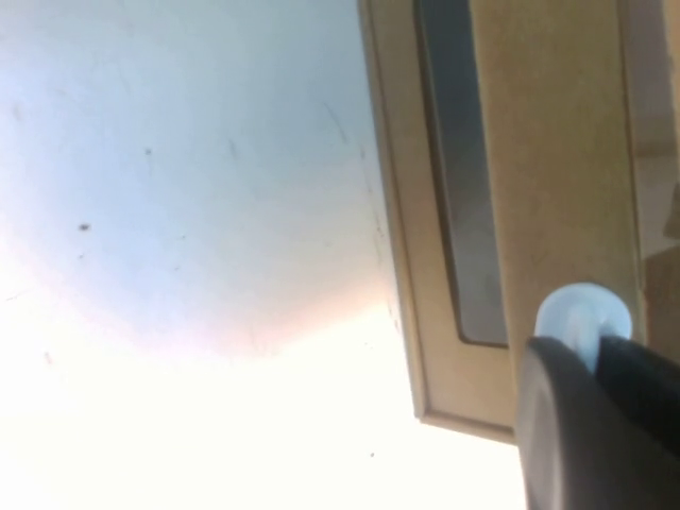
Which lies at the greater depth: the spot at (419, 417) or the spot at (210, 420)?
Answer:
The spot at (419, 417)
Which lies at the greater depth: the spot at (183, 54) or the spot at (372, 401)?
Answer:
The spot at (372, 401)
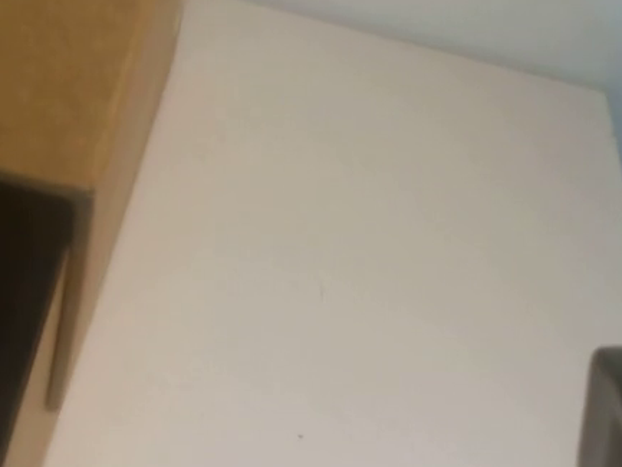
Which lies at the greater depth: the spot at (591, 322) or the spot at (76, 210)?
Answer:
The spot at (591, 322)
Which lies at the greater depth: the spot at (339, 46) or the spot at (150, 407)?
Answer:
The spot at (339, 46)
